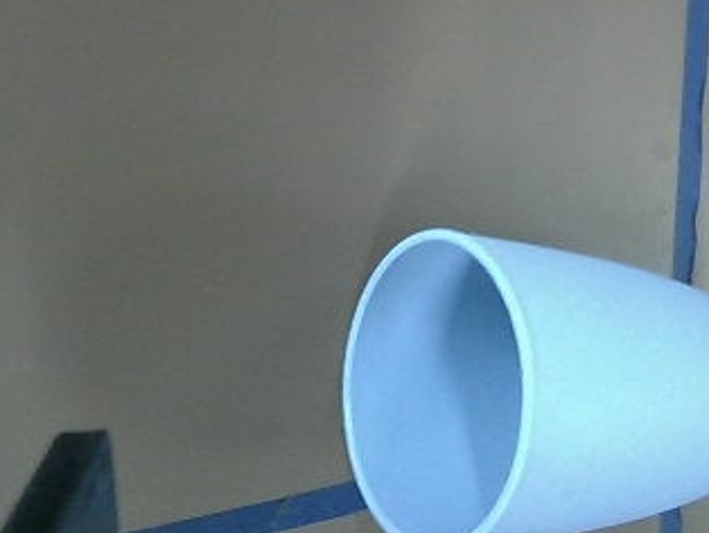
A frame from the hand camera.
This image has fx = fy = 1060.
Would you say the spot at [651, 333] or the spot at [683, 71] is farther from the camera?
The spot at [683, 71].
What's nearer the camera in this picture, the spot at [464, 441] or the spot at [71, 242]?
The spot at [71, 242].
How much distance separates the camera from the spot at [637, 452]? Answer in inches.
9.9 in.
